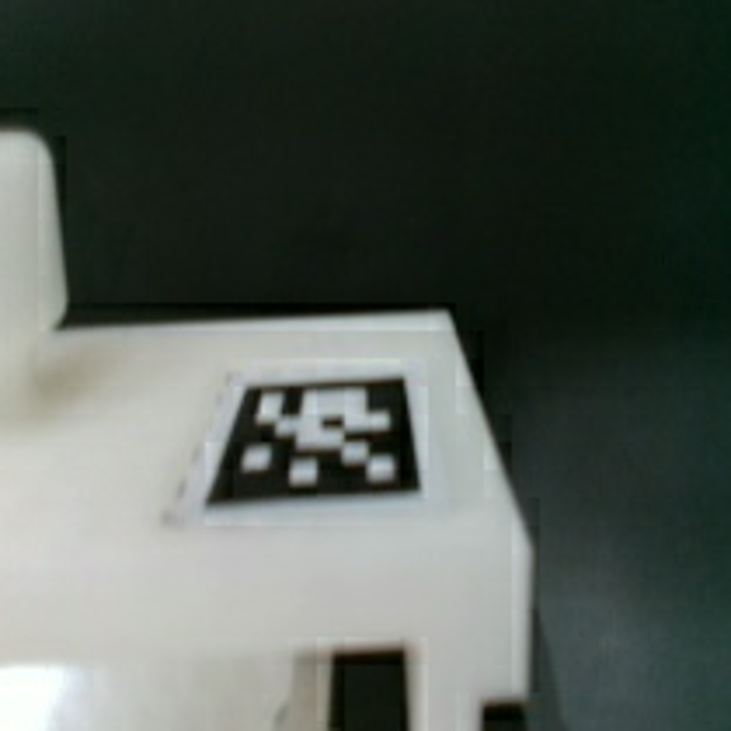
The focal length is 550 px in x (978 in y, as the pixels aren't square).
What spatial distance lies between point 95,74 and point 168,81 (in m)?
0.011

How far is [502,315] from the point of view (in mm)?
92

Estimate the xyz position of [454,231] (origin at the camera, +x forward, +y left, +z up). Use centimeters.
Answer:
(9.0, -1.5, 1.2)

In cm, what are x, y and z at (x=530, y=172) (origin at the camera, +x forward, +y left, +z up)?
(8.8, -2.7, 1.8)

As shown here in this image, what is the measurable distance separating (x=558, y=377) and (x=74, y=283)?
8.1cm

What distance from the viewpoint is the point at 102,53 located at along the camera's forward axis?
0.085 m

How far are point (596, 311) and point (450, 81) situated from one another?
1.29 inches

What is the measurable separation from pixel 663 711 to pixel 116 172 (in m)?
0.111

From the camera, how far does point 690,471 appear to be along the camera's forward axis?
96 mm

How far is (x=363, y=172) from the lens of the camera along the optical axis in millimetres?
88

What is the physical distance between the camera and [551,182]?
88mm

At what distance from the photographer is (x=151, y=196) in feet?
0.292

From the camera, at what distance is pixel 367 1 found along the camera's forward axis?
3.31 inches

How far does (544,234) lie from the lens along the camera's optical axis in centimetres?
8.9

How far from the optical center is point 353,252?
90 mm

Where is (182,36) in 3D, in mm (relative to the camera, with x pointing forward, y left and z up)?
(85, 28, 28)
